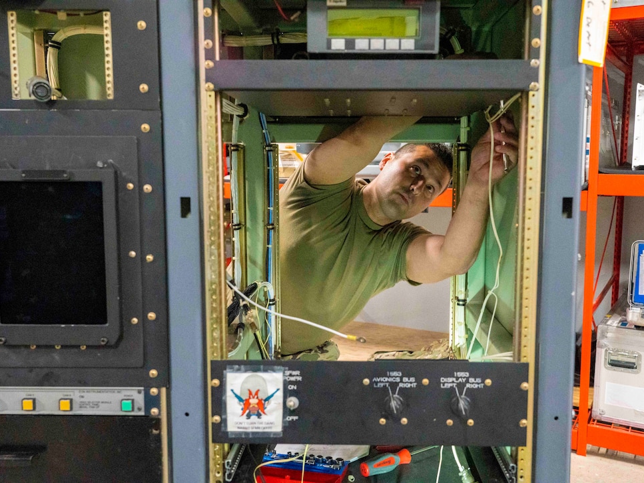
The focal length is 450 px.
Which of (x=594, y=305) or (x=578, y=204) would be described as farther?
(x=594, y=305)

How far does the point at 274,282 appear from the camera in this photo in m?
1.30

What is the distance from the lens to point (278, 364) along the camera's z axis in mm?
792

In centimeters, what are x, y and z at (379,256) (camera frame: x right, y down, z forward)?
(20, 5, 153)

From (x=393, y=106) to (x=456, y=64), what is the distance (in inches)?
8.1

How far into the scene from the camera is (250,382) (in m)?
0.79

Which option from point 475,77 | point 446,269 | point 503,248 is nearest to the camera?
point 475,77

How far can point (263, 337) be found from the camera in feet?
4.26

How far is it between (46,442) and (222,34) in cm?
91

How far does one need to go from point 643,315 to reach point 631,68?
4.87 feet

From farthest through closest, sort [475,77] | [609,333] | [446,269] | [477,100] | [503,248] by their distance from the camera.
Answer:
[609,333] → [446,269] → [503,248] → [477,100] → [475,77]

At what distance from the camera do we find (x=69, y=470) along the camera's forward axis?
837 millimetres

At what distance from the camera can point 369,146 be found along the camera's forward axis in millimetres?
1172

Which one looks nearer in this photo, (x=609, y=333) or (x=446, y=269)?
(x=446, y=269)

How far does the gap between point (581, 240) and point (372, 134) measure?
6.02 ft

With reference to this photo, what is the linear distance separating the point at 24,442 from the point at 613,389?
84.2 inches

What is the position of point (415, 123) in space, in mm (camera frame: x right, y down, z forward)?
(258, -323, 1237)

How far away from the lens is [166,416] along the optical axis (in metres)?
0.82

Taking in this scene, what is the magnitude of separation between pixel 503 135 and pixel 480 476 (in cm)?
72

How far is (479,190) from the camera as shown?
3.39ft

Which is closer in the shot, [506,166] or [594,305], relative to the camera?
[506,166]

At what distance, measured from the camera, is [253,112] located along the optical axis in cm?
114

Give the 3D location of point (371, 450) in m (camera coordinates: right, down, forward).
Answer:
(0.12, 0.51, 1.11)
